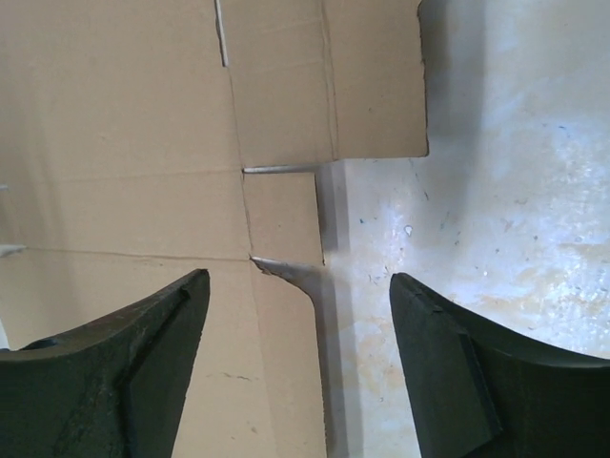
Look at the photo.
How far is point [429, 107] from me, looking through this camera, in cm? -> 18 cm.
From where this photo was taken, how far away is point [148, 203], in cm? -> 27 cm.
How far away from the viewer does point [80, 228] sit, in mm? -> 312 mm.
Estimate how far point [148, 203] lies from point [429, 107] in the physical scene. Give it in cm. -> 20 cm.
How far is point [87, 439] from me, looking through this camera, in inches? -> 3 in.
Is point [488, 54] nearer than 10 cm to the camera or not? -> No.
